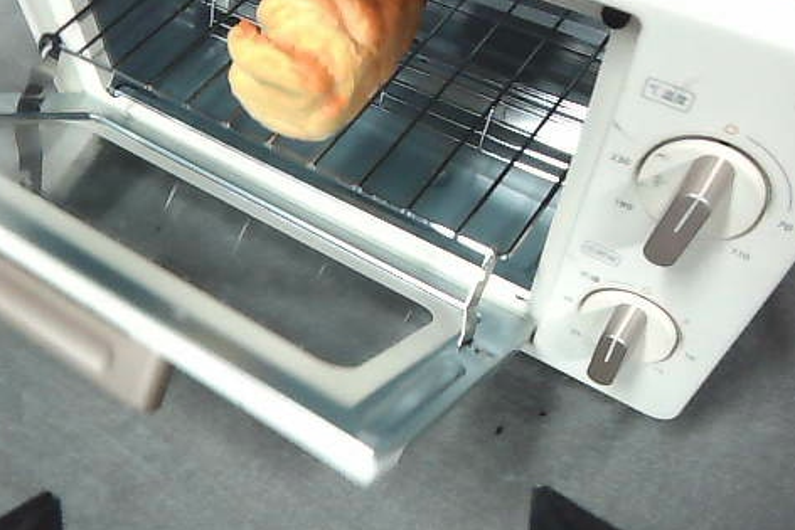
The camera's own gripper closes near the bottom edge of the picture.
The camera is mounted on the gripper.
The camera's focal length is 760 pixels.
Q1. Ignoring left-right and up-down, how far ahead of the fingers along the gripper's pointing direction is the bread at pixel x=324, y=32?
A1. Roughly 23 cm

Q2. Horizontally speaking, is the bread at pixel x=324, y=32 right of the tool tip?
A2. Yes

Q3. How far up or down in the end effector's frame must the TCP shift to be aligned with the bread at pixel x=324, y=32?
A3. 7 cm up

